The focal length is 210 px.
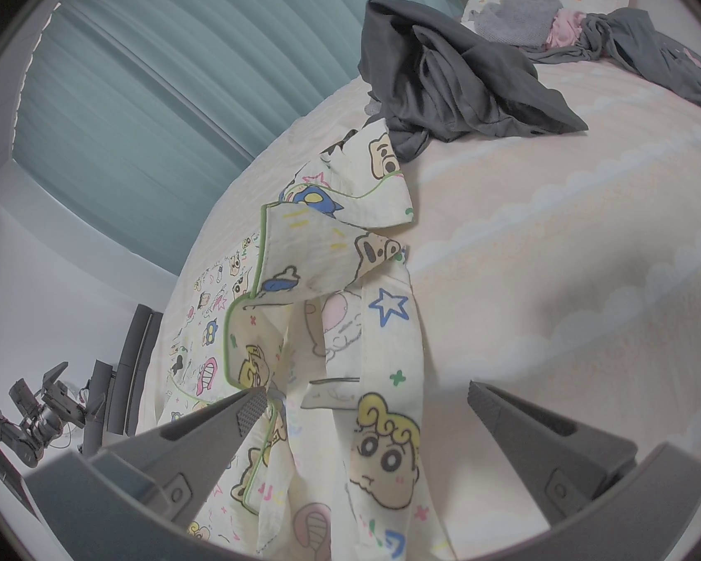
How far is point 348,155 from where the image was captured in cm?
16.6

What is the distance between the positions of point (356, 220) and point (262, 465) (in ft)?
0.647

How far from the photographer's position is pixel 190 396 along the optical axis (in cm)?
24.6

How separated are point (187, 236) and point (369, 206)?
7.033ft

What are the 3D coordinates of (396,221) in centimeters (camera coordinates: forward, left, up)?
(14.8, -3.3, 4.2)

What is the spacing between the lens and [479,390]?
7.2 cm

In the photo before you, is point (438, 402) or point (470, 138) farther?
point (470, 138)

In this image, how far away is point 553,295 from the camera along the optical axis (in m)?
0.078

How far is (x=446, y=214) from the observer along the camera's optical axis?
0.446 feet

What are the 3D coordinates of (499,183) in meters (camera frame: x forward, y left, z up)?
(0.120, -0.101, 0.067)

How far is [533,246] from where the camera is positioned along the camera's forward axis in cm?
9.2

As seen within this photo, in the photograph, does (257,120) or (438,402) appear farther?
(257,120)

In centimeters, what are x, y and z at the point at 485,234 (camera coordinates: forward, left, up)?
(11.3, -8.1, 2.8)

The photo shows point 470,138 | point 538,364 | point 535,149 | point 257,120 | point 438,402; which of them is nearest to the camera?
point 538,364

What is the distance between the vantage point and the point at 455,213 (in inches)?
5.20

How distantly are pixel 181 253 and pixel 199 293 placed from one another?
76.26 inches

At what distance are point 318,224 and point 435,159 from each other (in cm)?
13.3

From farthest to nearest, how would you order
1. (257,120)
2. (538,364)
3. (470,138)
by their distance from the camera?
(257,120)
(470,138)
(538,364)

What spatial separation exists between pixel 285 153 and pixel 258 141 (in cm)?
86.2

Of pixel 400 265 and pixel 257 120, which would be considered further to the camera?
pixel 257 120

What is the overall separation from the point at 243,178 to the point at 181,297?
60.2 cm

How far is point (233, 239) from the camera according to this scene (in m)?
0.448

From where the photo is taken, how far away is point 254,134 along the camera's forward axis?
1.109 metres
